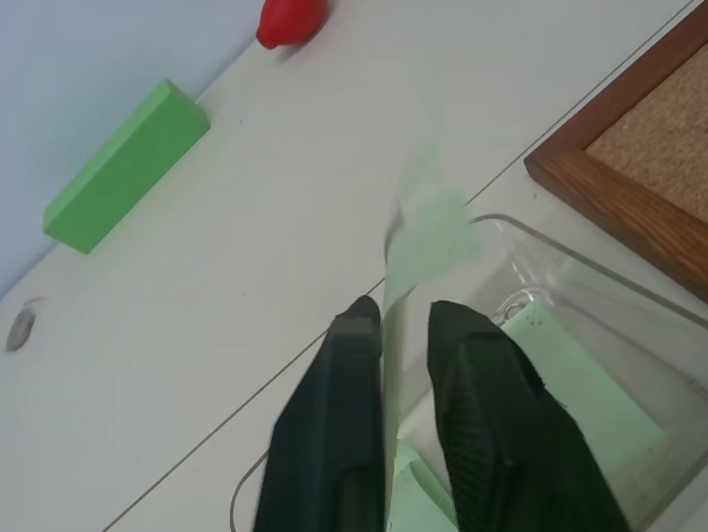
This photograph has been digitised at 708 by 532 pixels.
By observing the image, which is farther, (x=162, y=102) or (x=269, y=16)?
(x=162, y=102)

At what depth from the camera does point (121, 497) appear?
29.8 cm

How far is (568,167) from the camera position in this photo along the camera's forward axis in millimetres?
210

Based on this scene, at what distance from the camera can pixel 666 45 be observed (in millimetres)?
211

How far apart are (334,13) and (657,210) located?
37.1 centimetres

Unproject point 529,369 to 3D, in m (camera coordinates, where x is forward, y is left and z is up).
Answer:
(0.073, -0.027, -0.016)

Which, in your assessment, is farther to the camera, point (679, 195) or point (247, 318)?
point (247, 318)

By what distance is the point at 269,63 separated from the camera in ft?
1.578

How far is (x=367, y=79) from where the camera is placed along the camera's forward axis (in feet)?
1.184

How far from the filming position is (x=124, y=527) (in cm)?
28.4

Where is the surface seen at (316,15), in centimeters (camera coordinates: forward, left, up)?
(43.5, 3.3, 22.6)

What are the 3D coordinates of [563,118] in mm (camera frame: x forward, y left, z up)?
(234, -103, 73)

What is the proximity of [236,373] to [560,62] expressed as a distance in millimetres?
253

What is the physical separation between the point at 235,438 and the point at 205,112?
0.376 metres

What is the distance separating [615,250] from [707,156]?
0.048 metres

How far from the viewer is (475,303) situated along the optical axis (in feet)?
0.697

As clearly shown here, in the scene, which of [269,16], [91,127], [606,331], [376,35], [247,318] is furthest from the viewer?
[91,127]

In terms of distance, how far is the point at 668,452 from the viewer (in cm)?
14.7

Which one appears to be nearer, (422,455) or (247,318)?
(422,455)

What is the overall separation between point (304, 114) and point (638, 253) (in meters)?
0.285

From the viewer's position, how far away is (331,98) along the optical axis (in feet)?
1.242

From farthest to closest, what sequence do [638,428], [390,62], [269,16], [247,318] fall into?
[269,16] → [390,62] → [247,318] → [638,428]

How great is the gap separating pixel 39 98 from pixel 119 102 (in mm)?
74
